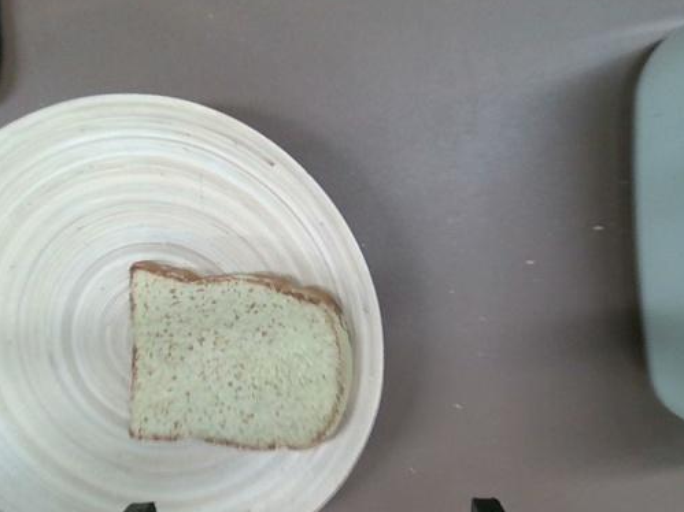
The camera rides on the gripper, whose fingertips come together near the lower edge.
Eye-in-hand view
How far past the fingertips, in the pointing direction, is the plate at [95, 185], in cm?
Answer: 18.2cm ahead.
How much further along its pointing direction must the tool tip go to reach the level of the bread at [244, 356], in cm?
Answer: Approx. 17.1cm.
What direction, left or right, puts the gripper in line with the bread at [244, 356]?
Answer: For the bread at [244, 356], it's left.
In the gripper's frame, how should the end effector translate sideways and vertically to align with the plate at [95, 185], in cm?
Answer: Move 14.6cm to the left and 12.2cm up.
